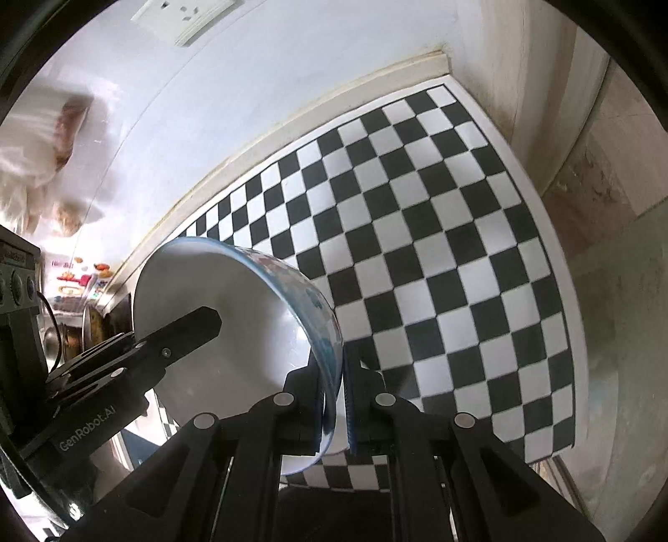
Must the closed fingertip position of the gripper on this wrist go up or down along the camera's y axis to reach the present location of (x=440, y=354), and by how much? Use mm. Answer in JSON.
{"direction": "down", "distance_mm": 46}

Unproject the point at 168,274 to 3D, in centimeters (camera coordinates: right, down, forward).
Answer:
(-9.7, -0.1, 12.8)

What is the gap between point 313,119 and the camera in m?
0.33

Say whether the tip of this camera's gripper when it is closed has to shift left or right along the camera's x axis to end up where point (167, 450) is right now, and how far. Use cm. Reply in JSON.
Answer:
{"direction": "left", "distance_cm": 4.8}

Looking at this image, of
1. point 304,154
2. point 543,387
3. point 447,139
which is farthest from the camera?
point 304,154

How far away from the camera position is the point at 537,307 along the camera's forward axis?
207mm

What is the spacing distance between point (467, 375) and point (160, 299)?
281mm

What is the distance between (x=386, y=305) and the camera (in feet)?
0.92

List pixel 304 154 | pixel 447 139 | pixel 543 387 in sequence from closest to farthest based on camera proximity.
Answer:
pixel 543 387 < pixel 447 139 < pixel 304 154

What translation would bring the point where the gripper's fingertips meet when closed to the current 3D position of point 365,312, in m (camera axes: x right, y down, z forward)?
(0.033, 0.005, 0.162)

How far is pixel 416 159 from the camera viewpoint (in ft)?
0.92

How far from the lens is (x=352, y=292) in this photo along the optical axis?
302 millimetres

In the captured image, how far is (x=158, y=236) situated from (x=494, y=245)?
2.122 ft

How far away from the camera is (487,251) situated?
23.7 cm

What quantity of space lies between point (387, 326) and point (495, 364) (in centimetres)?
12.8

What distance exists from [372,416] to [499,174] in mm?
285

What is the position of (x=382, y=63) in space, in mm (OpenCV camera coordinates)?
(62, -282, 254)

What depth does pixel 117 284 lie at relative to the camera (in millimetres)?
649

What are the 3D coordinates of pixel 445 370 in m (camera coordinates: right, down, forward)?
(0.115, 0.099, 0.245)

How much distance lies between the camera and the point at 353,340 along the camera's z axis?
293mm

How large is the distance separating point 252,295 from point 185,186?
0.38 m

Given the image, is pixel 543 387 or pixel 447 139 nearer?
pixel 543 387

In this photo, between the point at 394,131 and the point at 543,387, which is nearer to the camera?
the point at 543,387

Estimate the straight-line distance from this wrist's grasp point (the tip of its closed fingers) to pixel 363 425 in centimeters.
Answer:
5.9

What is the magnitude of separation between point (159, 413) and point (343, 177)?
0.69m

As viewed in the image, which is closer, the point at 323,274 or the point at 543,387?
the point at 543,387

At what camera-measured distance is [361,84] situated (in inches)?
11.24
